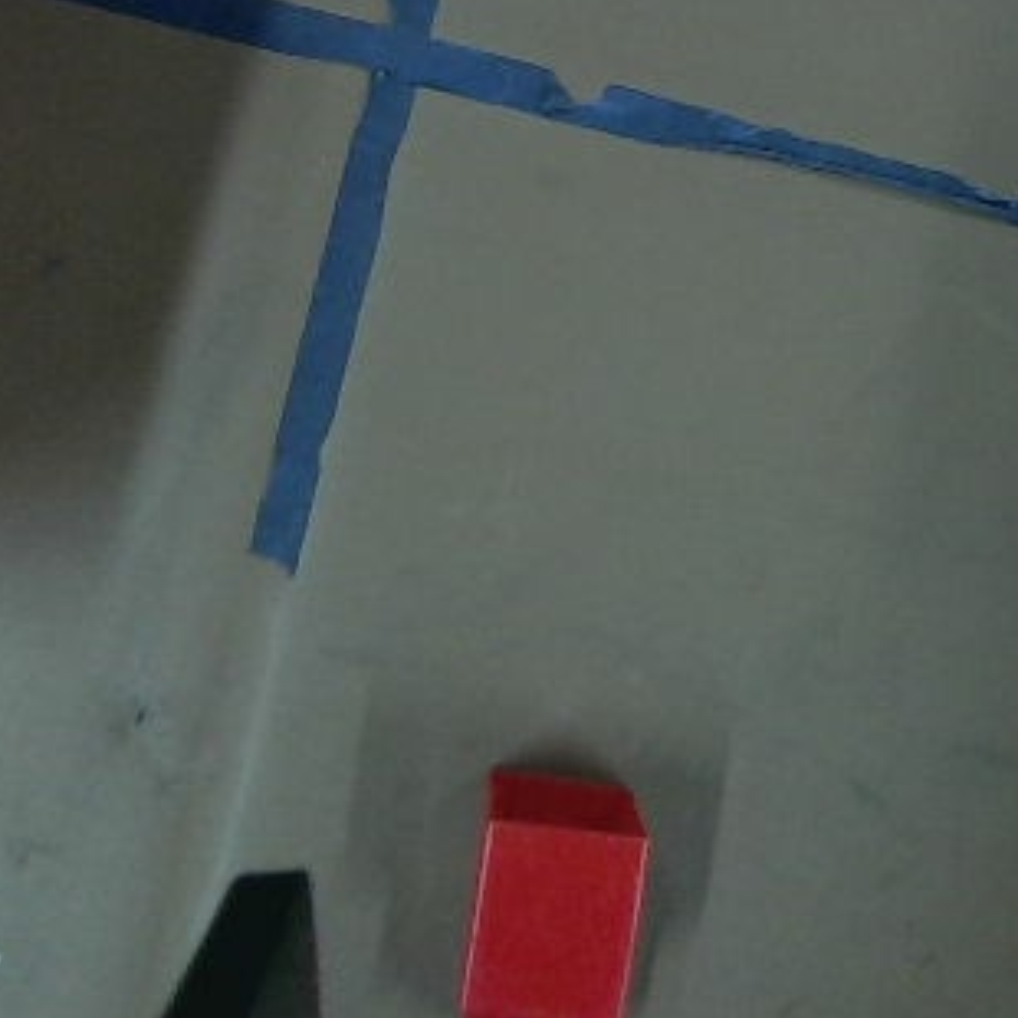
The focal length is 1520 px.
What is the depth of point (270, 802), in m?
0.313
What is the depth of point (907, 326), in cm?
32.3
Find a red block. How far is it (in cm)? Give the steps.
Pixel: (566, 848)
Edges: (470, 933), (633, 955)
Span in pixels = sqrt((633 - 470)^2 + (955 - 933)^2) = 164 px
True span ≈ 3.1 cm
Distance from the camera = focal length * true span / span in pixels = 1520 * 3.1 / 164 = 28.7 cm
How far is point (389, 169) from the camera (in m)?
0.311
